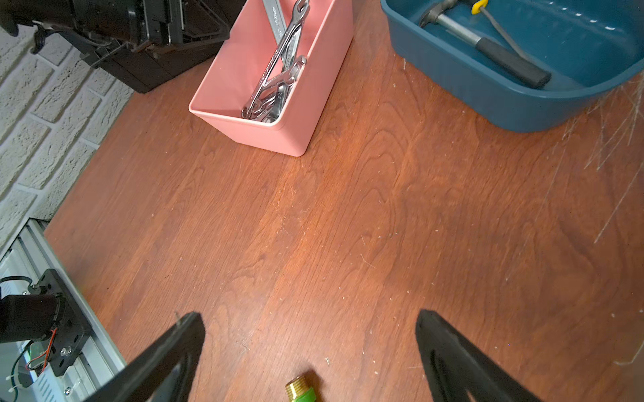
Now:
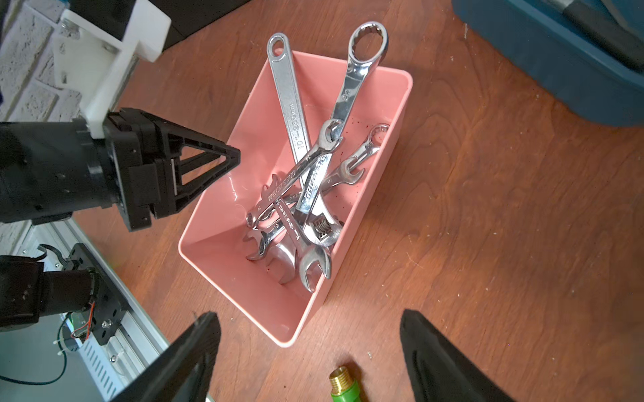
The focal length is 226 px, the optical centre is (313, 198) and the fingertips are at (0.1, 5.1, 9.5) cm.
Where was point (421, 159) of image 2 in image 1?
[371, 169]
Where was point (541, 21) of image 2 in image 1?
[452, 53]
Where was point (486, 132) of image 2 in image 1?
[424, 143]
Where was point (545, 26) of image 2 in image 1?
[456, 57]
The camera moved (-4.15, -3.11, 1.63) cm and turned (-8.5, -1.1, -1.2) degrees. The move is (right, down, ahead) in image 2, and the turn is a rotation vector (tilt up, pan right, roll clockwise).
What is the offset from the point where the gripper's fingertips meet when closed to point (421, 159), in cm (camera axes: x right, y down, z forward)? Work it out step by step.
In image 1: (371, 169)
Lens distortion: small
Corrected for the turn = (371, 169) rotated by (8.5, 1.1, 1.2) degrees = (378, 135)
Shift in x = 378 - 421 = -43 px
Pixels from centre = 378 - 313 = 65 px
Depth = (focal length * move right - pixels from centre * move ahead) / shift = (226 * (-4.15) - 65 * 1.63) / (-43) = (-937.9 - 105.95) / (-43) = -1043.85 / (-43) = 24.3 cm
Right of the camera ~ 11.5 cm
Down from the camera ~ -3.9 cm
From the fingertips = (right, down, depth) - fingertips = (11.5, -3.9, 24.3) - (0.1, 5.1, 9.5) = (11.4, -9.0, 14.8) cm
If I closed now, would that point be between the fingertips? no
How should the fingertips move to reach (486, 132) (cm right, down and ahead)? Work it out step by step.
In image 1: (424, 143)
Lens distortion: small
Corrected for the turn = (424, 143) rotated by (8.5, 1.1, 1.2) degrees = (437, 108)
Shift in x = 437 - 486 = -49 px
Pixels from centre = 437 - 313 = 124 px
Depth = (focal length * move right - pixels from centre * move ahead) / shift = (226 * (-4.15) - 124 * 1.63) / (-49) = (-937.9 - 202.12) / (-49) = -1140.02 / (-49) = 23.3 cm
Right of the camera ~ 17.9 cm
Down from the camera ~ -6.3 cm
From the fingertips = (right, down, depth) - fingertips = (17.9, -6.3, 23.3) - (0.1, 5.1, 9.5) = (17.8, -11.4, 13.8) cm
If I closed now, would that point be between the fingertips? no
